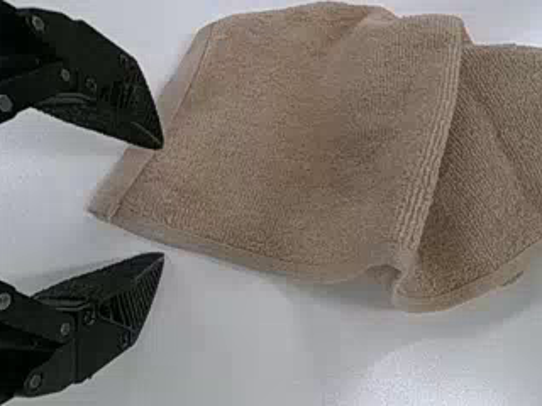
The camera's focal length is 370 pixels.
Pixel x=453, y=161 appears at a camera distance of 21.7 cm.
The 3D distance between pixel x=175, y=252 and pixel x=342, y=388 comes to 11.4 cm.
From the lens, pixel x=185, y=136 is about 22.7 cm away.
